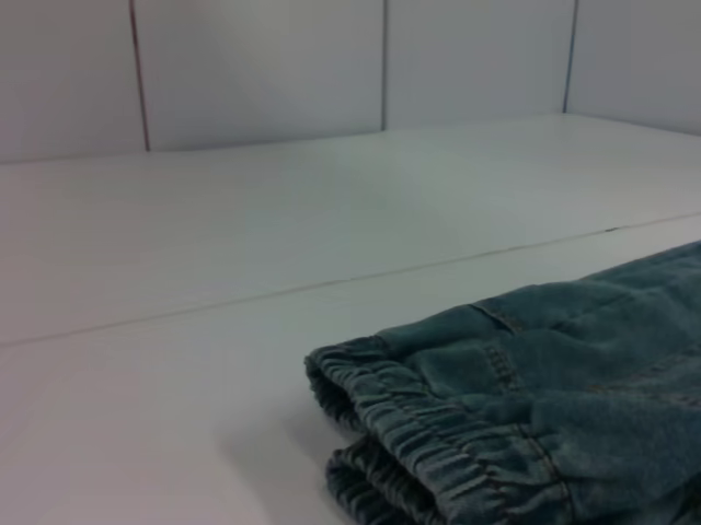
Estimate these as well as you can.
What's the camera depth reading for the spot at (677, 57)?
About 109.7 centimetres from the camera.

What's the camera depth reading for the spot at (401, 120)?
About 115.2 centimetres from the camera.

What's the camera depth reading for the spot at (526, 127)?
About 116.3 centimetres from the camera.

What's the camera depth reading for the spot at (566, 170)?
About 86.2 centimetres from the camera.

